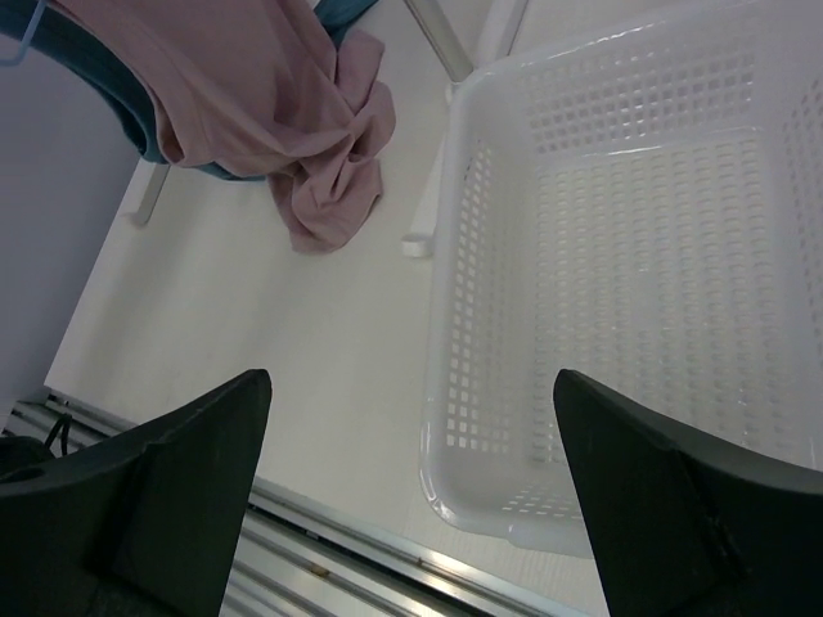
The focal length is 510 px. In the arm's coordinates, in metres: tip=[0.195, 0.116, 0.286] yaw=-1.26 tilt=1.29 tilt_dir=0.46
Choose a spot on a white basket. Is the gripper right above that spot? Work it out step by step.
White basket: at (630, 225)
Spot straight below the gripper: (580, 461)
Error right in the picture ≈ 0.064 m
Error up in the picture ≈ 0.183 m
Picture right, in the arm's axes = (cos(yaw), sin(yaw)) = (cos(-1.26), sin(-1.26)) = (0.306, -0.952)
Picture up, in the arm's axes = (-sin(yaw), cos(yaw)) = (0.952, 0.306)
Move = error right × picture right + error up × picture up = 0.064 × (0.306, -0.952) + 0.183 × (0.952, 0.306) = (0.194, -0.005) m
New position = tip + move = (0.195, 0.116) + (0.194, -0.005) = (0.389, 0.111) m
Distance to move = √(0.194² + (-0.005)²) = 0.194 m
Lined up (within 0.02 m)? 0.194 ≥ 0.02, so no
